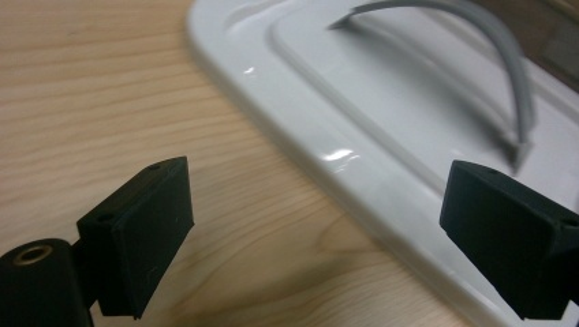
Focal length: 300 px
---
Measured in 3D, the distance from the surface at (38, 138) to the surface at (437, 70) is 211mm.
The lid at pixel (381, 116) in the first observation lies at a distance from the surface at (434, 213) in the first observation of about 56mm.
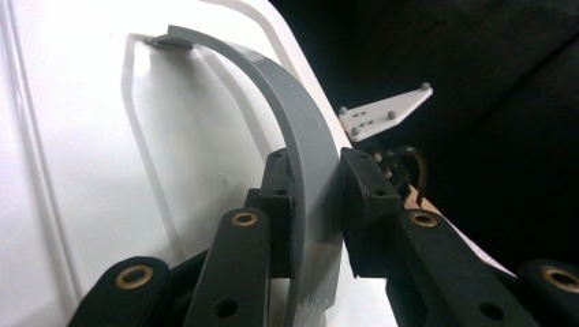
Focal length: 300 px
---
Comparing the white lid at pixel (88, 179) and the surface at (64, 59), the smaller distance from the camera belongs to the white lid at pixel (88, 179).
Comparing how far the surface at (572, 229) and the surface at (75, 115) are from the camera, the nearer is the surface at (75, 115).
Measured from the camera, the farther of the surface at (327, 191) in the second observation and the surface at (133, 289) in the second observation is the surface at (327, 191) in the second observation.
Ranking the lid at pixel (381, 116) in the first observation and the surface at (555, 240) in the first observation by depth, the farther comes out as the lid at pixel (381, 116) in the first observation.
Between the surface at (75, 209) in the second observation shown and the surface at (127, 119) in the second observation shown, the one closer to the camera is the surface at (75, 209) in the second observation shown.
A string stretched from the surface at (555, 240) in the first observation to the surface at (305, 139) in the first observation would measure 93mm.
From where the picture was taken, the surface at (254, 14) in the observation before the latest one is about 177mm away.
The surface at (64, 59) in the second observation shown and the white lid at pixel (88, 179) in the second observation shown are 64mm apart.
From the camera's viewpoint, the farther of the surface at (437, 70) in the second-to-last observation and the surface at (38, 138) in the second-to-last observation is the surface at (437, 70) in the second-to-last observation.
